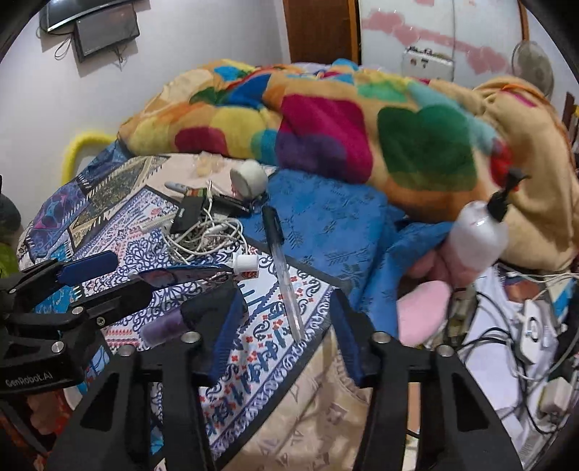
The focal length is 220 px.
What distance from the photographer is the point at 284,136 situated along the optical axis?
12.17 inches

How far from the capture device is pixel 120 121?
93.0 centimetres

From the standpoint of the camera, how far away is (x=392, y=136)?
0.809 feet

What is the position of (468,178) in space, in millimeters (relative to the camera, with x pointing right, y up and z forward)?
(234, 77, 200)

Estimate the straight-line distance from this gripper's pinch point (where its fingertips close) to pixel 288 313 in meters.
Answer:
0.03

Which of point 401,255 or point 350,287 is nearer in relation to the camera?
point 350,287

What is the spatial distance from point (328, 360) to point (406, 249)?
13.6 centimetres

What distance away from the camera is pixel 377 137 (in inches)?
10.13

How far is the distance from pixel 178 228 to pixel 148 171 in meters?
0.25

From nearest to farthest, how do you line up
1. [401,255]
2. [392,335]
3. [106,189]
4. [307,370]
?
[307,370] → [392,335] → [401,255] → [106,189]

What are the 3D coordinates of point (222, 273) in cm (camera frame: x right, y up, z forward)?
(-4.6, -2.6, 16.6)

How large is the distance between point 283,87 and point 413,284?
14.49 inches

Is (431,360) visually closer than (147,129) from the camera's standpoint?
Yes

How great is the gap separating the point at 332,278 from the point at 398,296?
0.449ft

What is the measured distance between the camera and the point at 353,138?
261mm

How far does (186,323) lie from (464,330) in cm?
29.0

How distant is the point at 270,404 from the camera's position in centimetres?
11.2

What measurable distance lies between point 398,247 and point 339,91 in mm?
252

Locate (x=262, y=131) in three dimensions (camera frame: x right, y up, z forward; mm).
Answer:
(-31, 171, 323)

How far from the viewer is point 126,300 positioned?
3.89 inches

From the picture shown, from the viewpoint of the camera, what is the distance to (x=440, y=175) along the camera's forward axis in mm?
217

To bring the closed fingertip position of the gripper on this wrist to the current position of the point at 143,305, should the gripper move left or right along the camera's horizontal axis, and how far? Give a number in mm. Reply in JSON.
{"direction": "left", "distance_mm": 83}

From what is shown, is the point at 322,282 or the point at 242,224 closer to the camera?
the point at 322,282

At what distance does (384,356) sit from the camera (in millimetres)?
65

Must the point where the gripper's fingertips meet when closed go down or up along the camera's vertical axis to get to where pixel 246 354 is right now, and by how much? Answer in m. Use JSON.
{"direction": "down", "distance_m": 0.041}

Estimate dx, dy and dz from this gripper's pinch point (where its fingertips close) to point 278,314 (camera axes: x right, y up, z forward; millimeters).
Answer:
(-4, -16, 24)

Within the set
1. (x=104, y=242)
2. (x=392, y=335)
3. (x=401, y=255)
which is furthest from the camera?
(x=104, y=242)
